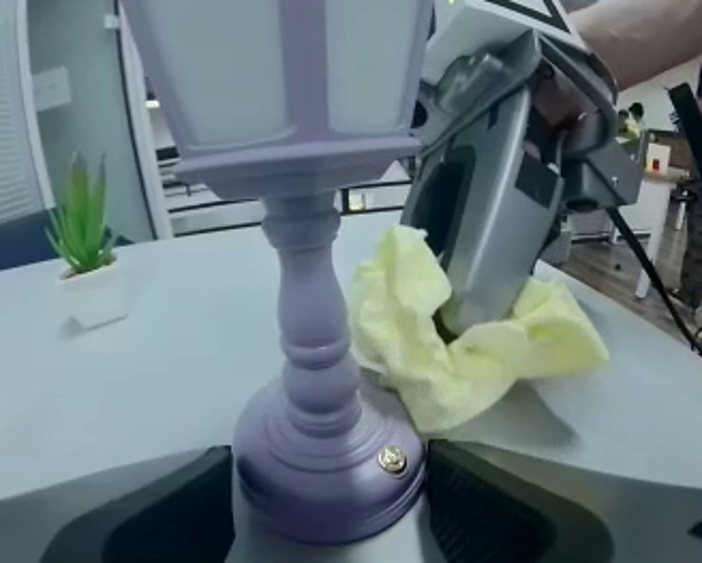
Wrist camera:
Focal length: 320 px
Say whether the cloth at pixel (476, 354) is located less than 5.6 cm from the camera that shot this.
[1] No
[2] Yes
1
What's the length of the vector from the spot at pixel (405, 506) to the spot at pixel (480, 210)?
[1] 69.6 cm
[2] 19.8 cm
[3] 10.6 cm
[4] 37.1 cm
3
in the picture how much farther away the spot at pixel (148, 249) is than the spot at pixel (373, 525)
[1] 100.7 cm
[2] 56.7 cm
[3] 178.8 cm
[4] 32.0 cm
4
